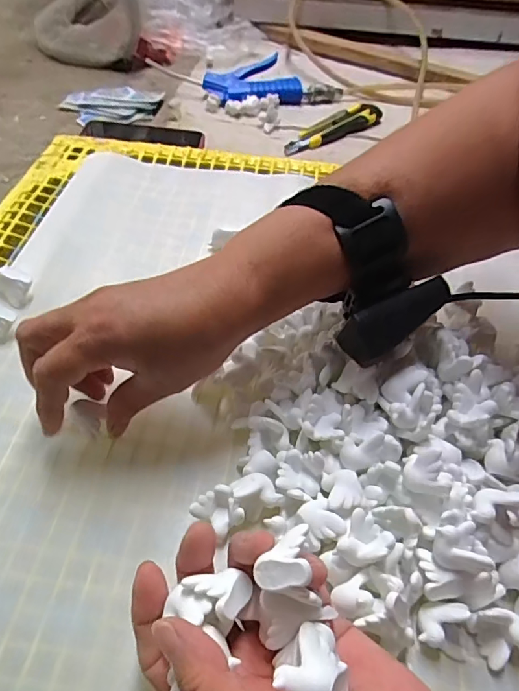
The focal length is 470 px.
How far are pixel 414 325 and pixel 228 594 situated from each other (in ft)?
0.644

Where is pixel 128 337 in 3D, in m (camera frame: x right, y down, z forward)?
(-0.069, -0.002, 0.246)

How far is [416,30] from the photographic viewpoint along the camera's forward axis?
92.8 cm

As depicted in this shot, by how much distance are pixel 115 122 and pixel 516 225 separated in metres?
0.563

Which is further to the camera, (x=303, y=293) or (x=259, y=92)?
(x=259, y=92)

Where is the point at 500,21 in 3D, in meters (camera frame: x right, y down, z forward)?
(0.412, -0.547, 0.914)

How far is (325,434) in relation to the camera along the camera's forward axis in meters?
0.286

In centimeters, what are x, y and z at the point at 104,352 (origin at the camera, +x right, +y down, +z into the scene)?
(-8.3, 0.5, 24.7)

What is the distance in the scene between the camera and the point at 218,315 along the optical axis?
0.259 meters

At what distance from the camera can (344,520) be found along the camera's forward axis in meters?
0.252

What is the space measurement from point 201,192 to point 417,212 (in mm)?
274

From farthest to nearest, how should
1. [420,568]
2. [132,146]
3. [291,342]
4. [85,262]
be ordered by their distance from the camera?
[132,146] → [85,262] → [291,342] → [420,568]

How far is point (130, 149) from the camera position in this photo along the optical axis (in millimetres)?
540

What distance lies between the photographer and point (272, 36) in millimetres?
924

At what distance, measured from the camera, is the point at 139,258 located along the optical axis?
42.6 centimetres

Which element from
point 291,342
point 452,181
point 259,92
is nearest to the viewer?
point 452,181

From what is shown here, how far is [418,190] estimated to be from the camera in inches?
11.16

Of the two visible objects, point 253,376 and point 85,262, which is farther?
point 85,262

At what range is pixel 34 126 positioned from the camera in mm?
672

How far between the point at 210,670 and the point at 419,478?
0.522 ft

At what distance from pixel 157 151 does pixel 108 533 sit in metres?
0.424

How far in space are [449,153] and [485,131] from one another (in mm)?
22

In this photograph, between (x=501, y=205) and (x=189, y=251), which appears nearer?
(x=501, y=205)
